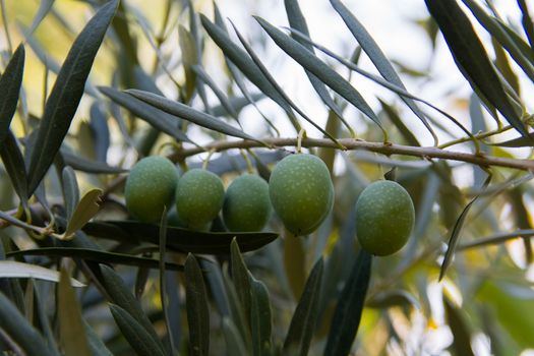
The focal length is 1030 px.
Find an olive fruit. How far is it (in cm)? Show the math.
Position in the image: (301, 192)
Endpoints: (299, 154), (303, 234)
Size in pixels = √((303 - 299)² + (234 - 154)²) = 80 px
Real size ≈ 2.4 cm
Distance from the camera = focal length · real size / size in pixels = 1030 · 2.4 / 80 = 30.9 cm
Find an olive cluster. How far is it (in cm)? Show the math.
Position in the image: (239, 200)
Endpoints: (125, 192), (333, 196)
Size in pixels = √((333 - 125)² + (196 - 192)²) = 208 px
Real size ≈ 6.5 cm
Distance from the camera = focal length · real size / size in pixels = 1030 · 6.5 / 208 = 32.2 cm
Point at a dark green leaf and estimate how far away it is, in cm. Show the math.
Position in the image: (179, 237)
Endpoints: (83, 229), (277, 237)
Size in pixels = √((277 - 83)² + (237 - 229)²) = 194 px
Real size ≈ 6.1 cm
Distance from the camera = focal length · real size / size in pixels = 1030 · 6.1 / 194 = 32.4 cm
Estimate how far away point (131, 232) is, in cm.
33.8
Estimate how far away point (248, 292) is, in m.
0.307
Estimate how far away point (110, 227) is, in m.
0.340
